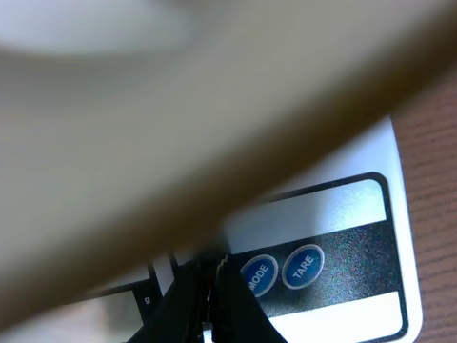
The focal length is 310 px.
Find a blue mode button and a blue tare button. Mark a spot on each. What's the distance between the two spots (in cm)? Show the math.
Blue mode button: at (258, 274), depth ≈ 9.4 cm
Blue tare button: at (302, 265), depth ≈ 9.3 cm
Difference across the image ≈ 1.3 cm
Depth difference = 9.4 - 9.3 = 0.1 cm
Total distance = √(difference across the image² + depth difference²) = √(1.3² + 0.1²) = 1.3 cm
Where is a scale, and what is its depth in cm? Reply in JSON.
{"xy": [322, 206], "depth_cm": 9.0}
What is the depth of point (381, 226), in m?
0.09
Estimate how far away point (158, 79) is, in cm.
10.4
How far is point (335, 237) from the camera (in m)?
0.09
